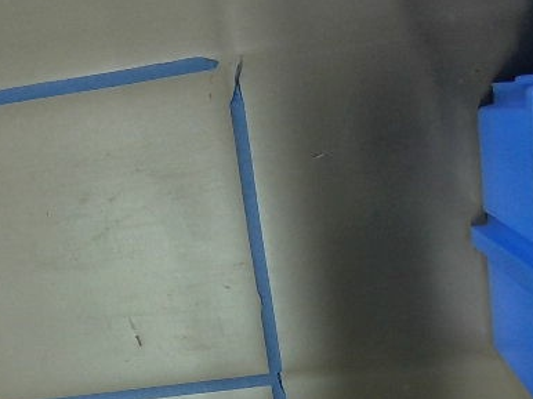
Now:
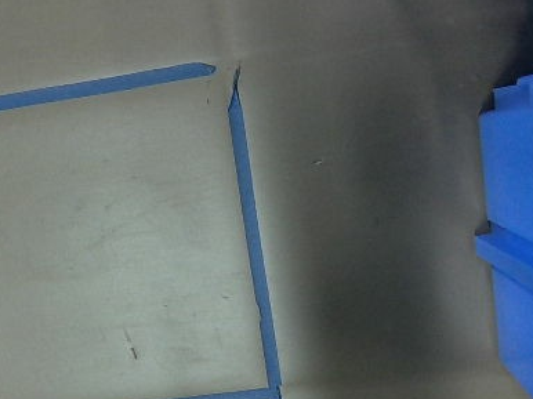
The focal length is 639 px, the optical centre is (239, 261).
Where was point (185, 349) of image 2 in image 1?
[189, 337]
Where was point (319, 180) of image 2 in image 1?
[320, 173]
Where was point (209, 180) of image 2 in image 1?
[211, 173]
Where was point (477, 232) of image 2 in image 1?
[473, 223]
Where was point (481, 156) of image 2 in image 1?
[478, 150]
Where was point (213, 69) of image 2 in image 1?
[215, 64]
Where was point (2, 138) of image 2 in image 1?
[6, 132]
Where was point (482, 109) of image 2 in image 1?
[481, 103]
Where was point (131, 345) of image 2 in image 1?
[136, 333]
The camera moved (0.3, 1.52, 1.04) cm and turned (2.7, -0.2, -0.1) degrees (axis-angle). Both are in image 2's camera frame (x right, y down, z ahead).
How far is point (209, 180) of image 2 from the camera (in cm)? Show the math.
Match in image 1: (211, 173)
Lens distortion: small
Corrected for the turn = (211, 173) rotated by (-2.7, 0.2, 0.1) degrees = (214, 203)
Disparity in y = 203 − 180 = 23 px
Pixels from centre = 203 − 261 = -58 px
Depth = (focal length × move down − pixels from centre × move ahead) ÷ disparity = (639 × 1.52 − (-58) × 1.04) ÷ 23 = (971.28 − (-60.32)) ÷ 23 = 1031.6 ÷ 23 = 44.9 cm
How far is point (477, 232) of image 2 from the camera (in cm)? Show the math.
Match in image 1: (473, 223)
Lens distortion: small
Corrected for the turn = (473, 223) rotated by (-2.7, 0.2, 0.1) degrees = (475, 254)
Disparity in y = 254 − 232 = 22 px
Pixels from centre = 254 − 261 = -7 px
Depth = (focal length × move down − pixels from centre × move ahead) ÷ disparity = (639 × 1.52 − (-7) × 1.04) ÷ 22 = (971.28 − (-7.28)) ÷ 22 = 978.56 ÷ 22 = 44.5 cm
